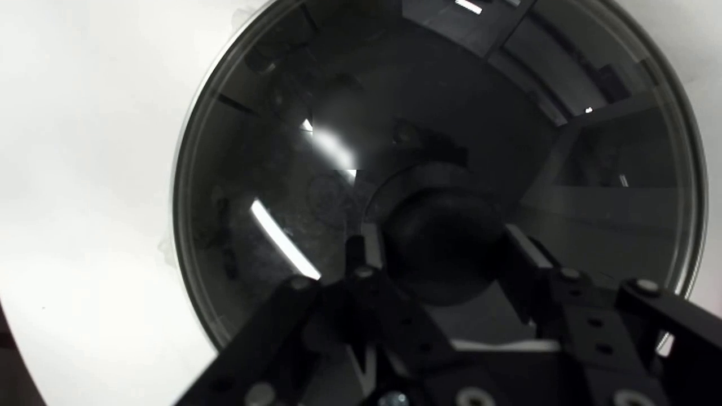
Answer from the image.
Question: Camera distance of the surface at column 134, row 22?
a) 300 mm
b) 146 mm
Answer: a) 300 mm

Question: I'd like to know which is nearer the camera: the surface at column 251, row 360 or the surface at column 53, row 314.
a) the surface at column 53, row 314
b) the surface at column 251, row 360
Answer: b) the surface at column 251, row 360

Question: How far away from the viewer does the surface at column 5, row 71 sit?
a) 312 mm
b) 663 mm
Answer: a) 312 mm

